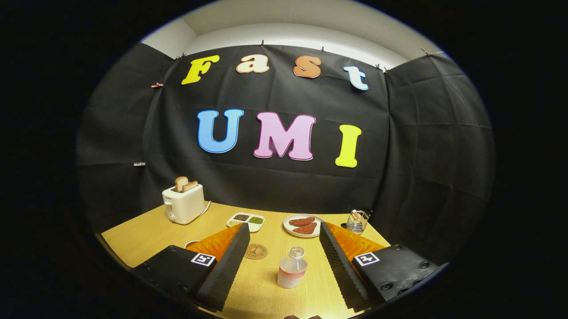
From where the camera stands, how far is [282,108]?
809mm

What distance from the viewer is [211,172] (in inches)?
32.21

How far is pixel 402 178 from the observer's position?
0.747m

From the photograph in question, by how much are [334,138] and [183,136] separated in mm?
998

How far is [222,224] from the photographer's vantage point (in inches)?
21.69

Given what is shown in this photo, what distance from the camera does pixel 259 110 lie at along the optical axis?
802 millimetres

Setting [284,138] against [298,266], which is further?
[284,138]

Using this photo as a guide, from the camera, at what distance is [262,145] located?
820 millimetres

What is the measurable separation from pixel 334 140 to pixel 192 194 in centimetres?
83.9

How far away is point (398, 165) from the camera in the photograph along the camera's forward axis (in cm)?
79.0

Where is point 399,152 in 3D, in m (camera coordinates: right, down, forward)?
(0.776, -0.101, 0.790)

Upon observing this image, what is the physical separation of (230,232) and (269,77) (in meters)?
0.996

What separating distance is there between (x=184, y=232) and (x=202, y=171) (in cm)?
49.5

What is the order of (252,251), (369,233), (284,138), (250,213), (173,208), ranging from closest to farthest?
(252,251) < (173,208) < (369,233) < (250,213) < (284,138)

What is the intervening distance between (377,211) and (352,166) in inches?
18.10

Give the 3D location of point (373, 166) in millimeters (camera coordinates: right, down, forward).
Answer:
(589, 12, 874)

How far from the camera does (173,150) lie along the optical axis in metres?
0.788

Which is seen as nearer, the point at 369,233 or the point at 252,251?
the point at 252,251

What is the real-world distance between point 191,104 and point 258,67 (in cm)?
55.6

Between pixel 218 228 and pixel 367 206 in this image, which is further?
pixel 367 206

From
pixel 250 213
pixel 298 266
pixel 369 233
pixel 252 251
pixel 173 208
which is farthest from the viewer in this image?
pixel 250 213

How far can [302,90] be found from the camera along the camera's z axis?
2.641ft

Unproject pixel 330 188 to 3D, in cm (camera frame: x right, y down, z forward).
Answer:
(26.4, 16.9, 86.7)
